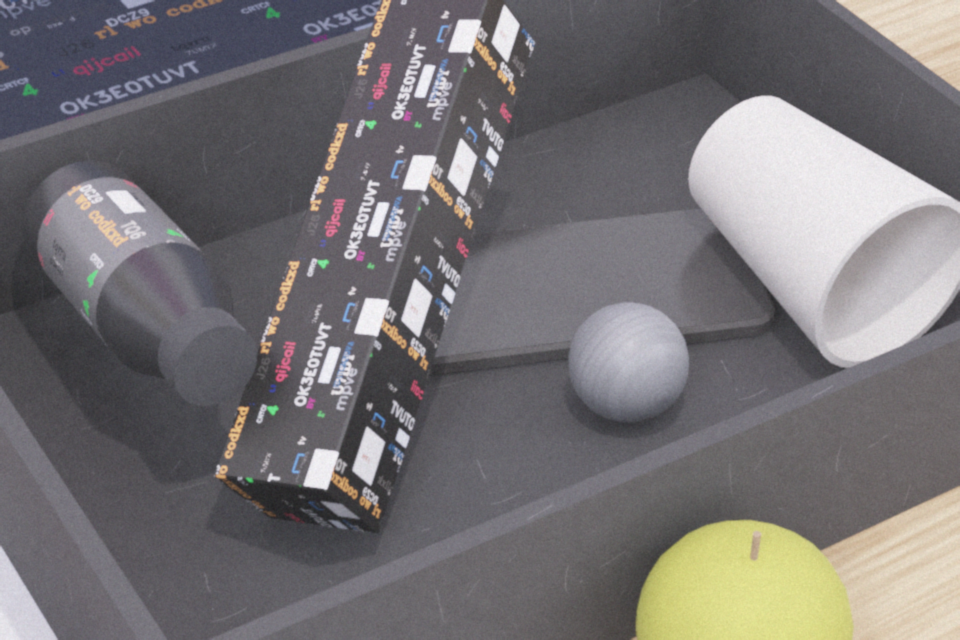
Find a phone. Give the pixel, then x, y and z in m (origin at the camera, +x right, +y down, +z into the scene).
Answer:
(589, 271), at (0.042, -0.019, 0.834)

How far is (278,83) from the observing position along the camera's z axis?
0.83 m

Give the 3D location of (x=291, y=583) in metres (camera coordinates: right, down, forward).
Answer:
(-0.062, 0.087, 0.718)

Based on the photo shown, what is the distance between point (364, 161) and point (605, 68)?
20.4 cm

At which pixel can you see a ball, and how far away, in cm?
(628, 362), 75.2 cm

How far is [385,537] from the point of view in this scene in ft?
2.41

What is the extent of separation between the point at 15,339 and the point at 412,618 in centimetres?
24.5

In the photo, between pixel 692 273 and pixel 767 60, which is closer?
pixel 692 273

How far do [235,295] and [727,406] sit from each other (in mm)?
193

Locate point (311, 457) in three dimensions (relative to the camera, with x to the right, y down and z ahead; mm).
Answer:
(-54, 44, 697)

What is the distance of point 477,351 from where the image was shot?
2.613ft

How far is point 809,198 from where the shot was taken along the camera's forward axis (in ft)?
2.56

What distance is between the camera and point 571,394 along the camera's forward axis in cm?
79.2

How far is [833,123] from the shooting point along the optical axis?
884mm

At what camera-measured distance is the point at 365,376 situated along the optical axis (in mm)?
705

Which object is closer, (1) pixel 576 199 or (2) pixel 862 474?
(2) pixel 862 474

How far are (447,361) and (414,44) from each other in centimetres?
11.7

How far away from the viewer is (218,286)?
73.0cm

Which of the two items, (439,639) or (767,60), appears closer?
(439,639)
